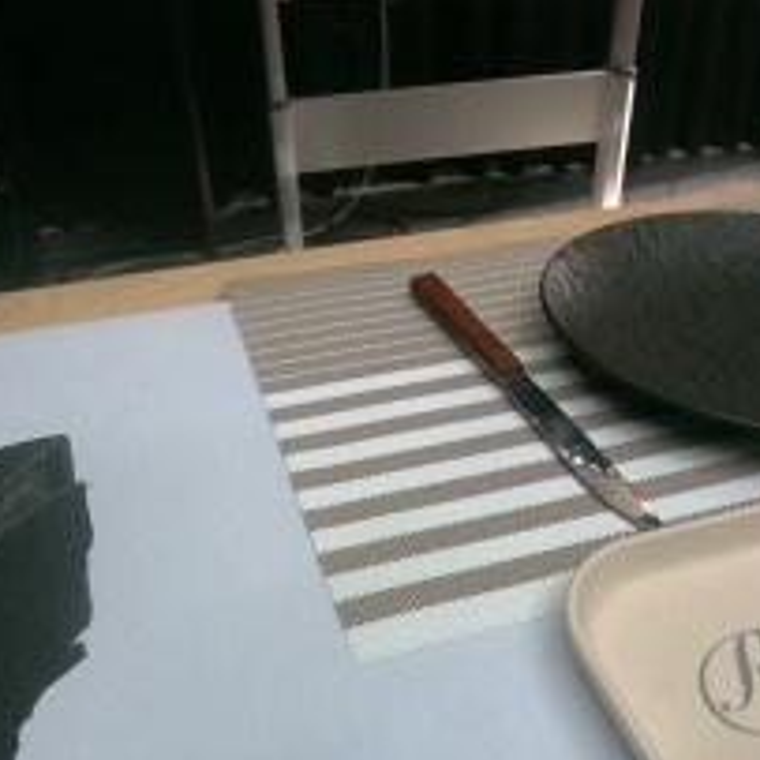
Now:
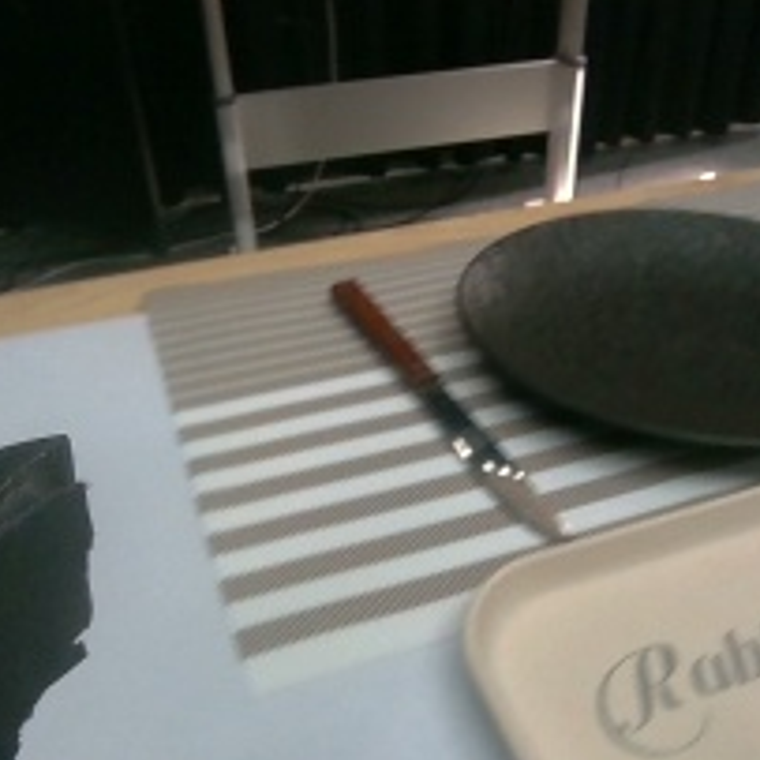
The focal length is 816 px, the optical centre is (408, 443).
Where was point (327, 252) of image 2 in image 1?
[397, 249]
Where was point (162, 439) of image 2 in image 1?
[252, 421]
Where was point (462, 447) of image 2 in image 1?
[549, 436]
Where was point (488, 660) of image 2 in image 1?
[590, 637]
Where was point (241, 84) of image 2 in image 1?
[295, 89]
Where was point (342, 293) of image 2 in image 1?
[422, 286]
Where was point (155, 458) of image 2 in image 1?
[244, 438]
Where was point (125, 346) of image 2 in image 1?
[208, 332]
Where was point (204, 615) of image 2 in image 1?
[304, 586]
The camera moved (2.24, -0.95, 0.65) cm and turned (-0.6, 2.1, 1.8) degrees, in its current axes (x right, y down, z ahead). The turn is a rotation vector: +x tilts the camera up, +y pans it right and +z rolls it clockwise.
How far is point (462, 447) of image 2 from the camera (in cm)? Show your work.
Same point in image 1: (549, 436)
Lens distortion: small
With the camera's turn undone = (549, 436) rotated by (0.6, -2.1, -1.8) degrees = (518, 424)
Shift in x = 518 − 462 = 56 px
Pixels from centre = 518 − 408 = 110 px
Depth = (focal length × move right − pixels from centre × move ahead) / shift = (816 × 2.24 − 110 × 0.65) / 56 = (1827.84 − 71.5) / 56 = 1756.34 / 56 = 31.4 cm
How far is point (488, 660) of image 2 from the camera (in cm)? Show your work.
Same point in image 1: (590, 637)
Lens distortion: small
With the camera's turn undone = (590, 637) rotated by (0.6, -2.1, -1.8) degrees = (564, 621)
Shift in x = 564 − 488 = 76 px
Pixels from centre = 564 − 408 = 156 px
Depth = (focal length × move right − pixels from centre × move ahead) / shift = (816 × 2.24 − 156 × 0.65) / 76 = (1827.84 − 101.4) / 76 = 1726.44 / 76 = 22.7 cm
